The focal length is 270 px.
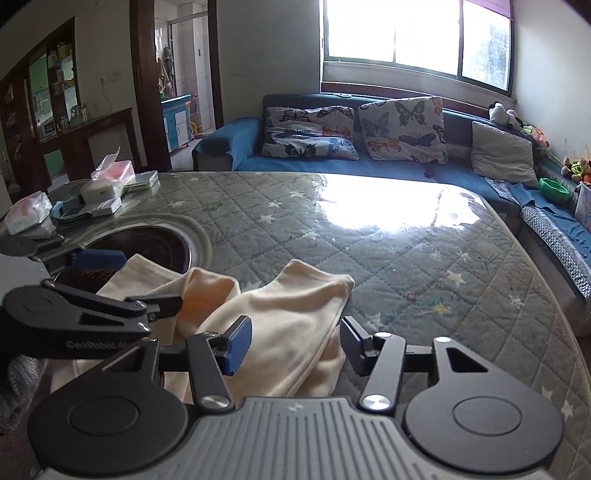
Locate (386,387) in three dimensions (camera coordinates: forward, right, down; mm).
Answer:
(62, 23, 34)

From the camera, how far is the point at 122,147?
2086mm

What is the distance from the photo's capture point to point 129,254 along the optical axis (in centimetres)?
33.7

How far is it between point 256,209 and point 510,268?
386 mm

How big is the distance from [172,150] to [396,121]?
2.52 m

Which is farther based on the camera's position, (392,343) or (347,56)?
(347,56)

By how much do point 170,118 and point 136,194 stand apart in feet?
9.39

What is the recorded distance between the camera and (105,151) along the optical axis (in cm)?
197.2

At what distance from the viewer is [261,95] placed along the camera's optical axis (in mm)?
1800

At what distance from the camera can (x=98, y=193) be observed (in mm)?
440

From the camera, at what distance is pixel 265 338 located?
20.6cm

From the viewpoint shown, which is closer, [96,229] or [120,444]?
[120,444]

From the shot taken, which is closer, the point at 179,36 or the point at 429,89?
the point at 429,89

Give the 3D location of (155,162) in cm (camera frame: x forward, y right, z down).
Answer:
(231.3, -137.2, -91.2)

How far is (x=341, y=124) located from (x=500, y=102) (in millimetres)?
1950

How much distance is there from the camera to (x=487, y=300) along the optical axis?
0.25 m

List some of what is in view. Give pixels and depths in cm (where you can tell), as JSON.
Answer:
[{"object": "round dark inset", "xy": [155, 247], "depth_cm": 35.0}, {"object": "tabletop", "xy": [424, 258], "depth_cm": 31.5}, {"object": "blue sofa", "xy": [406, 166], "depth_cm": 151.7}, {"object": "bright window", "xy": [413, 33]}]

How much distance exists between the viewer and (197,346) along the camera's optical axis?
8.4 centimetres
